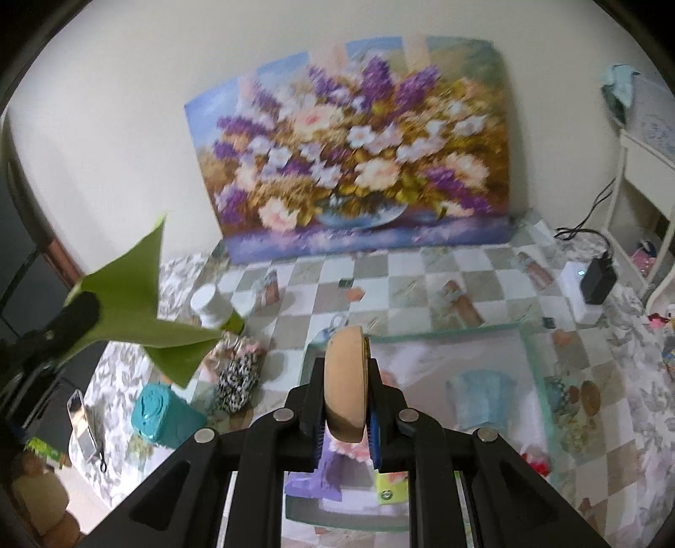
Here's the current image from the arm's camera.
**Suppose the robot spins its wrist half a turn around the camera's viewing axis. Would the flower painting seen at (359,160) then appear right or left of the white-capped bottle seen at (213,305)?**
left

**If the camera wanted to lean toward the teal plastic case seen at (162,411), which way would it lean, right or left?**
left

